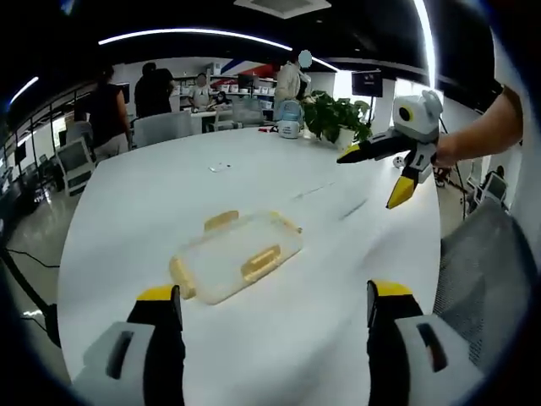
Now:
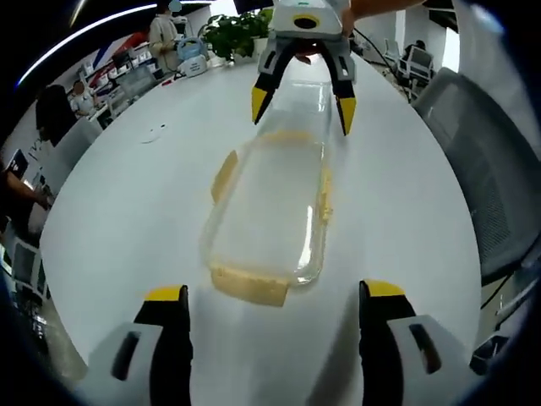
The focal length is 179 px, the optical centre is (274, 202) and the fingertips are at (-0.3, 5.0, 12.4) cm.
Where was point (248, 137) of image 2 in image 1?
[272, 207]
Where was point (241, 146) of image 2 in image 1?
[255, 211]
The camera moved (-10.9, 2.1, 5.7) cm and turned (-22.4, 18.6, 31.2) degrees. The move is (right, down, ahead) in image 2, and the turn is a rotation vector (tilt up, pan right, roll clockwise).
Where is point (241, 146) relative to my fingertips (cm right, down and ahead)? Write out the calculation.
In image 1: (255, 211)
Lens distortion: small
Corrected for the turn = (255, 211) rotated by (22.4, -18.6, -31.2) degrees = (180, 167)
Parallax in x = 180 - 241 = -61 px
Pixels from centre = 180 - 274 = -94 px
Depth = (focal length · move right - pixels from centre · move ahead) / parallax = (179 · (-10.9) - (-94) · 5.7) / (-61) = (-1951.1 - (-535.8)) / (-61) = -1415.3 / (-61) = 23.2 cm
Right of the camera ≈ -4.4 cm
Down from the camera ≈ -7.5 cm
From the fingertips = (right, down, depth) - fingertips = (-4.4, -7.5, 23.2) - (-0.3, 5.0, 12.4) = (-4.1, -12.5, 10.8) cm
Is that point where the fingertips would close? no
